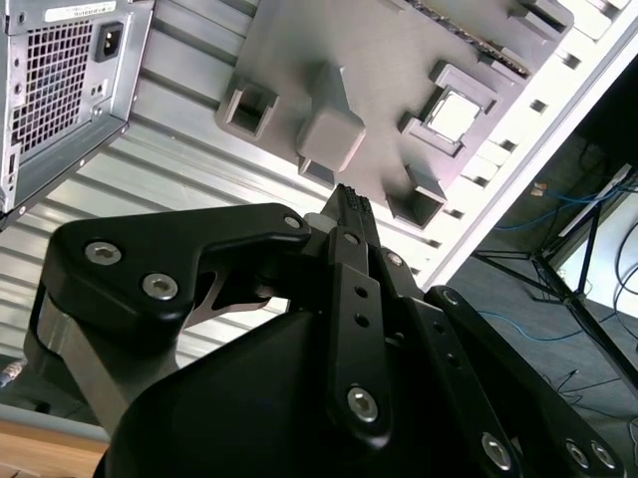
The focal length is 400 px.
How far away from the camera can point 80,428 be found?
89.1cm

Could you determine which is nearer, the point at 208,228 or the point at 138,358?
the point at 138,358

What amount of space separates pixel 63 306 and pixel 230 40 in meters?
0.29

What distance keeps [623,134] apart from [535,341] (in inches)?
41.05

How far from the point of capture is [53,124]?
24.4 cm

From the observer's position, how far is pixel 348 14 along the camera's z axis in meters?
0.29

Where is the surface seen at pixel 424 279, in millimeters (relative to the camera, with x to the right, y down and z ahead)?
(119, 48, 444)

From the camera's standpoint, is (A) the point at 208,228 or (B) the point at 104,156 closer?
(A) the point at 208,228

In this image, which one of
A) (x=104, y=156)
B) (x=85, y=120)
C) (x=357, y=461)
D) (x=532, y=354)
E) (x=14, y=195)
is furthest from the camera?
(x=532, y=354)

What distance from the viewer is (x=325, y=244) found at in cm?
12.2

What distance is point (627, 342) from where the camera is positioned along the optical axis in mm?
1743

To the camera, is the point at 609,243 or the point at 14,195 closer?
the point at 14,195

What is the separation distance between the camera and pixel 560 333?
1.75m

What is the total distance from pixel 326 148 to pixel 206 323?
0.34 meters

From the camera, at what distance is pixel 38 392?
1.96 metres

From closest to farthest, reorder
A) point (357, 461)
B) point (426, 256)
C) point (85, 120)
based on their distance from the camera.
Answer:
point (357, 461)
point (85, 120)
point (426, 256)

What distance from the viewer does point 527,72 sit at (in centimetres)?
29.3

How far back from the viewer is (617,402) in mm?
2058

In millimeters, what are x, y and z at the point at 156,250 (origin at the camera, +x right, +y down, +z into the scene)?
(-34, 3, 81)

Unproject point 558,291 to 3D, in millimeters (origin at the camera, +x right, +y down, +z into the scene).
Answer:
(735, 167, 1195)

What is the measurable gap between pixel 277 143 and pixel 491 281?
4.779 ft

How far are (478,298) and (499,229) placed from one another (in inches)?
13.38

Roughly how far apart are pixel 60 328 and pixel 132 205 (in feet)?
1.12
